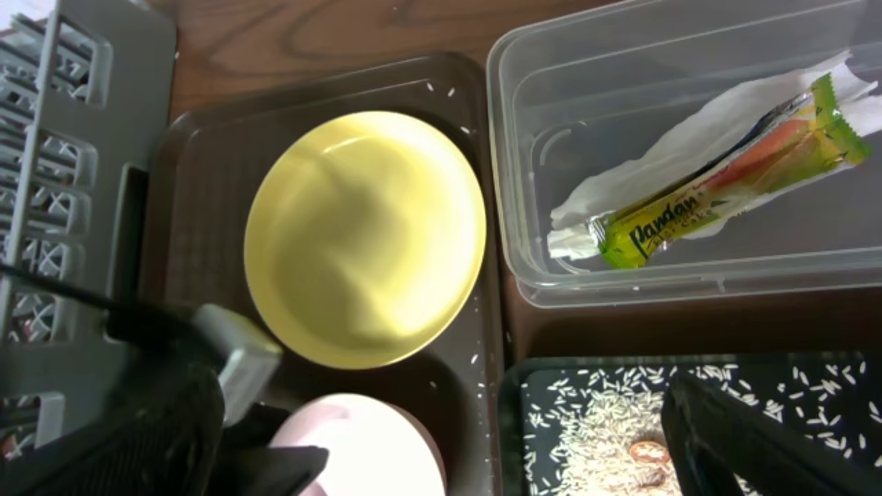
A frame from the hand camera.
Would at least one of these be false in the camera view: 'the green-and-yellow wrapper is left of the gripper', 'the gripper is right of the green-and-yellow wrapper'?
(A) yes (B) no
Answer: A
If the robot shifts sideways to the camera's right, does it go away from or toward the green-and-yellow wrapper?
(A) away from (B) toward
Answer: B
